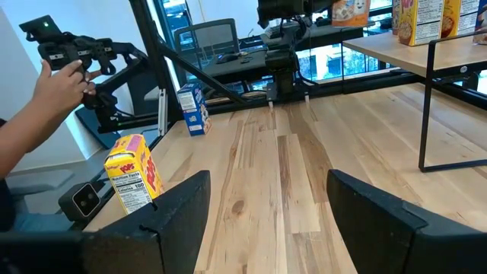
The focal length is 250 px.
- How long is the blue cereal box at (190, 94) in reality (cm)?
= 13.3
